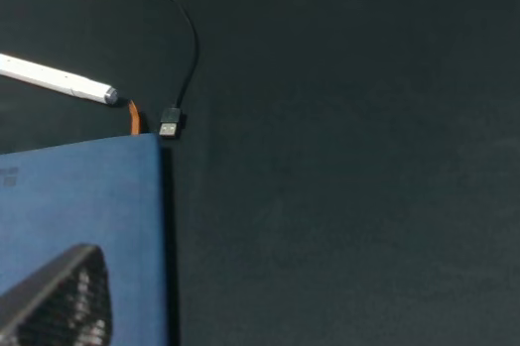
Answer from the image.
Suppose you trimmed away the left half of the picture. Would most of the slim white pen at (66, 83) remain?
no
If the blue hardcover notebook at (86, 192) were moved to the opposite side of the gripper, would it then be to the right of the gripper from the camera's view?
yes
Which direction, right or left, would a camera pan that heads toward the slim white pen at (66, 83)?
left
